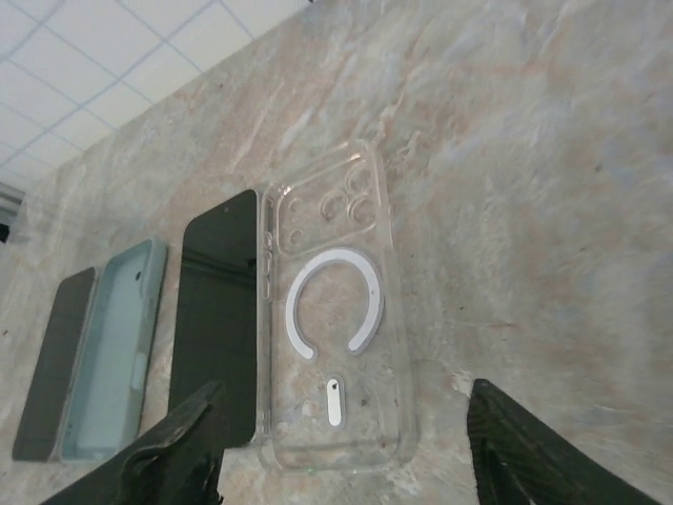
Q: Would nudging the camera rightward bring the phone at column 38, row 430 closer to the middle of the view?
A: no
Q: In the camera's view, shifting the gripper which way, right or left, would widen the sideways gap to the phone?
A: right
